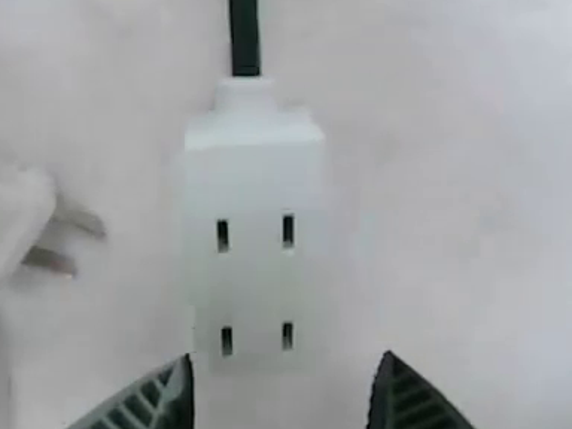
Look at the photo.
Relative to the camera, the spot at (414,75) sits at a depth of 5.4 in.
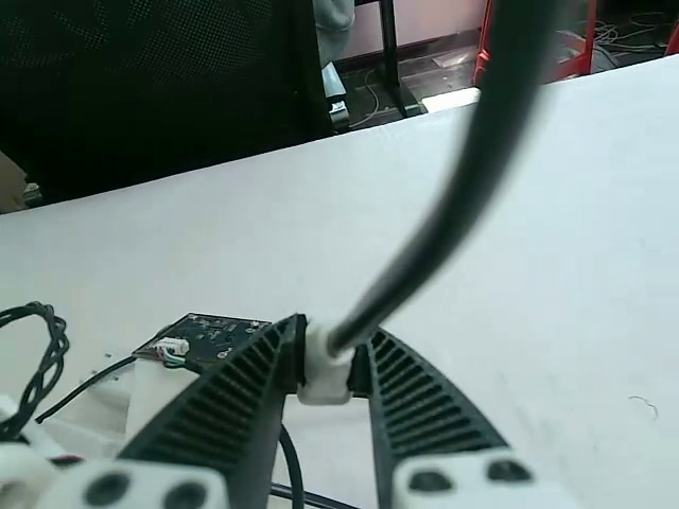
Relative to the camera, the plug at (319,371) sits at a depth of 5.0 in.
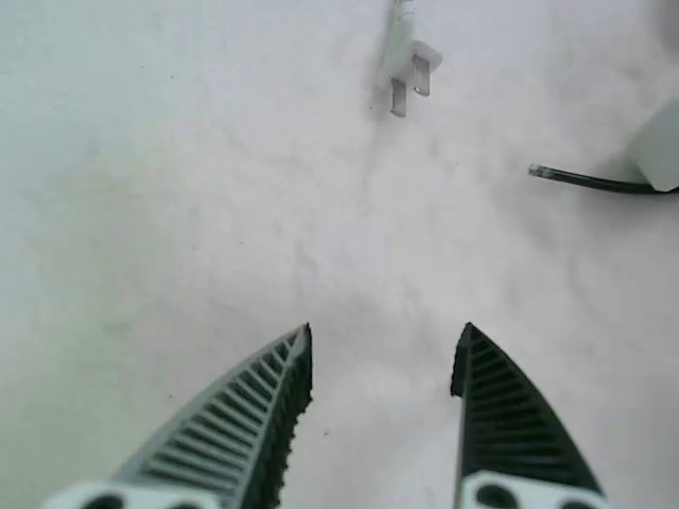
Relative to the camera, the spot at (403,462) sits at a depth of 6.0 in.
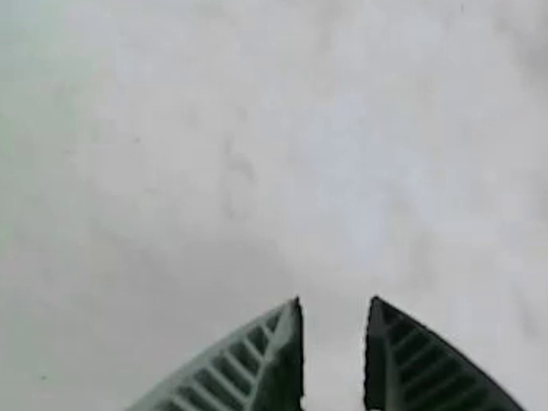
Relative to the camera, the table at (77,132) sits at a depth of 7.0 in.
